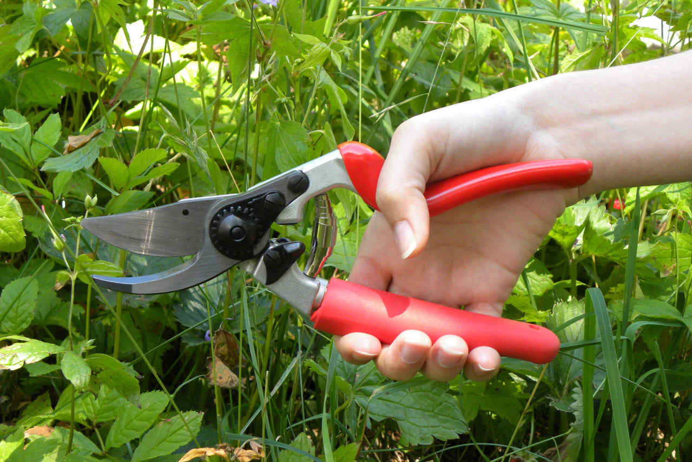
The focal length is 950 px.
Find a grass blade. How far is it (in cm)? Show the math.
Position in the image: (496, 14)
Edges: (369, 6), (606, 29)
Apparent span = sqrt((606 - 369)^2 + (29 - 6)^2) = 238 px
Actual span: about 11.3 cm
Depth = focal length * actual span / apparent span = 950 * 11.3 / 238 = 45.1 cm
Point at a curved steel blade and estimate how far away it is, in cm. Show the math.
Position in the image: (173, 275)
Edges: (98, 284), (238, 260)
Apparent span = sqrt((238 - 98)^2 + (284 - 260)^2) = 142 px
Actual span: about 5.9 cm
Depth = focal length * actual span / apparent span = 950 * 5.9 / 142 = 39.5 cm
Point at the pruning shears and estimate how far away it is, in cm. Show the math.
Position in the image: (303, 290)
Edges: (81, 221), (583, 183)
Apparent span = sqrt((583 - 81)^2 + (221 - 183)^2) = 503 px
Actual span: about 21.4 cm
Depth = focal length * actual span / apparent span = 950 * 21.4 / 503 = 40.4 cm
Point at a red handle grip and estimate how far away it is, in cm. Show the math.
Position in the image: (469, 181)
Edges: (349, 176), (587, 179)
Apparent span = sqrt((587 - 349)^2 + (179 - 176)^2) = 238 px
Actual span: about 10.3 cm
Depth = focal length * actual span / apparent span = 950 * 10.3 / 238 = 41.1 cm
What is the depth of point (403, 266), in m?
0.47
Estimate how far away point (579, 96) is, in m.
0.46
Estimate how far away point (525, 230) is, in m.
0.46
